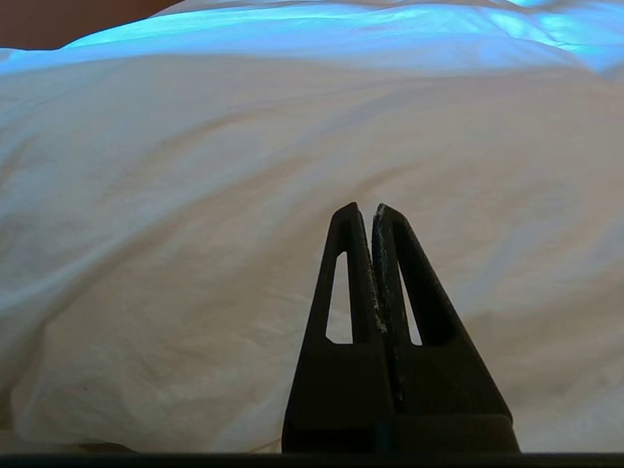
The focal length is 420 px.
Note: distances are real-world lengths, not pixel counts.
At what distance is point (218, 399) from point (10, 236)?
0.803 feet

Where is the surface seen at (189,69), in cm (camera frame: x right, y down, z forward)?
(-13.5, -18.3, 47.2)

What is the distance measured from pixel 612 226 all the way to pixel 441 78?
25.8 centimetres

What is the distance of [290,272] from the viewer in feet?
1.132

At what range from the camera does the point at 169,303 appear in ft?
1.181

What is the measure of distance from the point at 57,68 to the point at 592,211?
22.47 inches

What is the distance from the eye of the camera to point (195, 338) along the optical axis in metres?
0.363

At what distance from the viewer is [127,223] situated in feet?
1.214

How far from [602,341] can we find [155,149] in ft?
1.327

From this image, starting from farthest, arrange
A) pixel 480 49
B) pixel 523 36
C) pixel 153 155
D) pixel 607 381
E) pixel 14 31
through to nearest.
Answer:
pixel 14 31 > pixel 523 36 > pixel 480 49 > pixel 153 155 > pixel 607 381

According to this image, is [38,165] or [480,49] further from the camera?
[480,49]

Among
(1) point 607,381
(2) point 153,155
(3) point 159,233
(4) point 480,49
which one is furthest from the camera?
(4) point 480,49

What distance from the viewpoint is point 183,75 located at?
463 millimetres

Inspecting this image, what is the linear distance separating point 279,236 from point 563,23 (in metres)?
0.834

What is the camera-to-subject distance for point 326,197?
1.118 ft

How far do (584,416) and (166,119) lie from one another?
0.434m

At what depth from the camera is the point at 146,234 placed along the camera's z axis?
1.181 ft

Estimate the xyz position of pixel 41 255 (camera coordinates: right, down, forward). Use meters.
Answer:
(-0.242, 0.019, 0.388)

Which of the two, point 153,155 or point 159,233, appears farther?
point 153,155

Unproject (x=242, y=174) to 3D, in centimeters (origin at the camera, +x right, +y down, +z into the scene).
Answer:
(-5.9, -5.2, 36.3)

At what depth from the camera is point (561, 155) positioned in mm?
339

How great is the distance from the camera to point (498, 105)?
1.290 feet

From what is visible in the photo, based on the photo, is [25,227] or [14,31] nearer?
[25,227]
